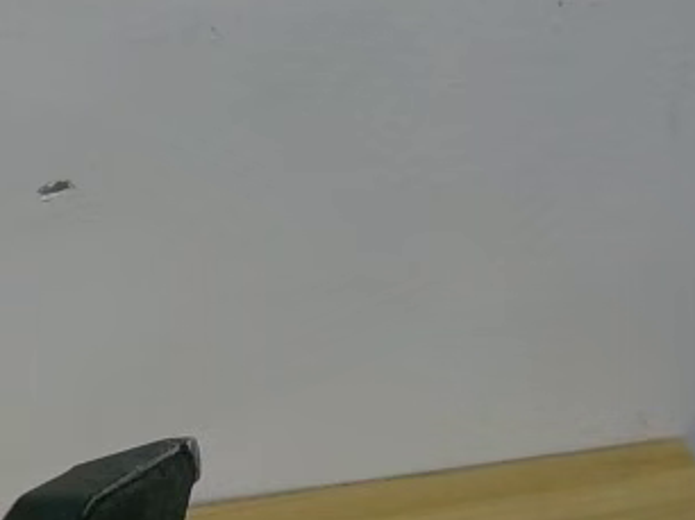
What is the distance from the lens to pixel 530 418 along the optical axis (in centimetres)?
32.5

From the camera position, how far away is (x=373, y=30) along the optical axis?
0.721 ft

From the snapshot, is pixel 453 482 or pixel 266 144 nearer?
pixel 266 144

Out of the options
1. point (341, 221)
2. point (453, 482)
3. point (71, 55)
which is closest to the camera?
point (71, 55)

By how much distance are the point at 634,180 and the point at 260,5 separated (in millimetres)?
130

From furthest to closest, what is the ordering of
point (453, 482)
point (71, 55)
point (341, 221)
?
1. point (453, 482)
2. point (341, 221)
3. point (71, 55)

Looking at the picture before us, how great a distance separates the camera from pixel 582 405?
0.33 meters

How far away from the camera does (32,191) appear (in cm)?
21.9

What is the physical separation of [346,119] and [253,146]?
25mm

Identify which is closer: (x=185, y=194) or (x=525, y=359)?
(x=185, y=194)

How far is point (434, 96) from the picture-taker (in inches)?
9.25

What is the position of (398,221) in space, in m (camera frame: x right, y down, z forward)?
(0.015, -0.010, 0.255)

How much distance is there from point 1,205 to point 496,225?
135mm

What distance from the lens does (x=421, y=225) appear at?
25.8 centimetres

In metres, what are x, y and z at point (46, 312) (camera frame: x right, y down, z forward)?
(-0.079, 0.015, 0.240)

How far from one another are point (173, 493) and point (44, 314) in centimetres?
15.8

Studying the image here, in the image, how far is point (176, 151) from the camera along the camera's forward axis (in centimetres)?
22.4

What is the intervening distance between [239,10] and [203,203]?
51mm

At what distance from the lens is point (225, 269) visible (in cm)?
24.8

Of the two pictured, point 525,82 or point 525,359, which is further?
point 525,359

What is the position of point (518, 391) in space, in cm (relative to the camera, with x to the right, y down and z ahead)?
(6.2, 4.8, 31.4)

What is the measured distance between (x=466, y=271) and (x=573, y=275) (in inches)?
1.58

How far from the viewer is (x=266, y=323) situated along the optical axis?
0.861ft
